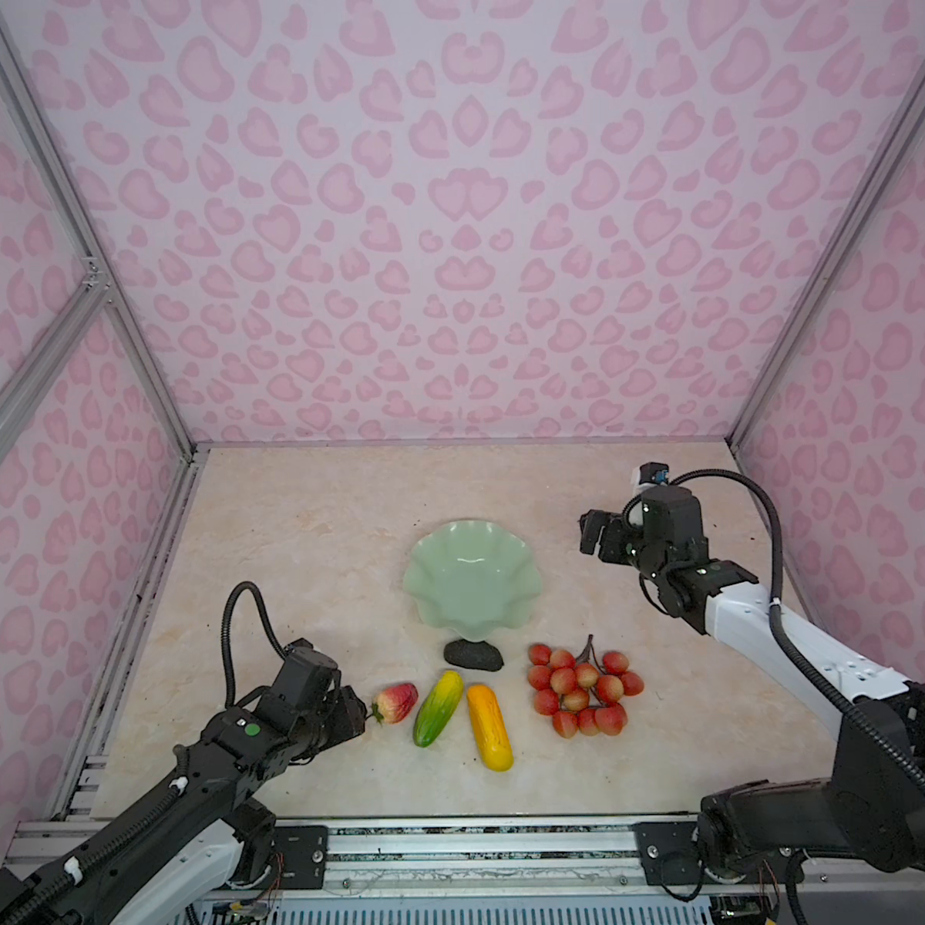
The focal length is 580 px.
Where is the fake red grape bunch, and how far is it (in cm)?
(584, 691), 86.8 cm
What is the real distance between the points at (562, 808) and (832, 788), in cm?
40.5
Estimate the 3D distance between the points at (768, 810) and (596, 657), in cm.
34.4
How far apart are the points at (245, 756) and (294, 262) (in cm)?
75.7
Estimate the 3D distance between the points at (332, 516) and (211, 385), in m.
0.36
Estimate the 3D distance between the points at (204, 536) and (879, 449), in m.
1.15
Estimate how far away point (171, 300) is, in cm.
101.0
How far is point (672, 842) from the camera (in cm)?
75.8
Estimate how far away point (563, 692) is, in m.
0.85
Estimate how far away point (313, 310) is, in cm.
104.0
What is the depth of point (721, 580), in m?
0.62
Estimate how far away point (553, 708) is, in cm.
85.1
